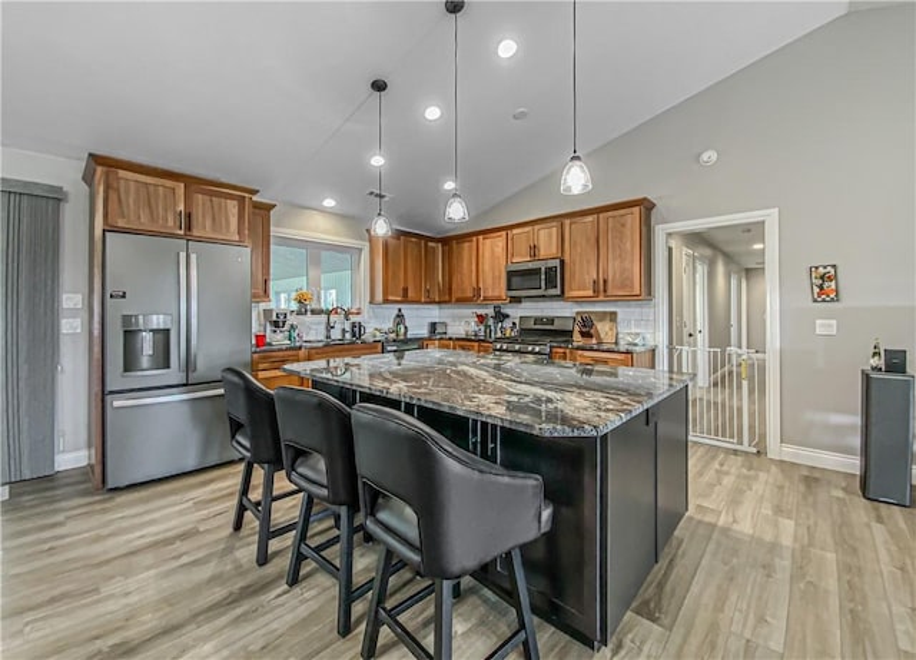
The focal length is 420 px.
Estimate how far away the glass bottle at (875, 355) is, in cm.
296.7
